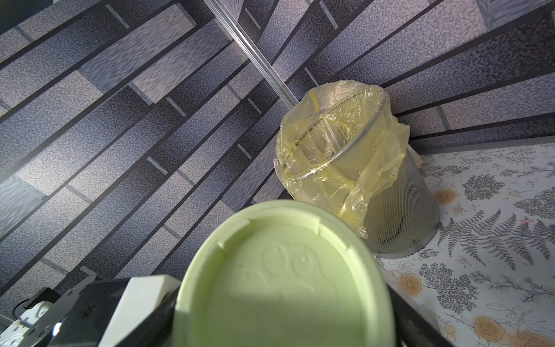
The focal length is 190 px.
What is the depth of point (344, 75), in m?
0.585
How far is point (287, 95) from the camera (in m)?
0.794
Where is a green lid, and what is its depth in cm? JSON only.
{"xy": [321, 278], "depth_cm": 8.0}
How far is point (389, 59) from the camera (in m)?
0.474
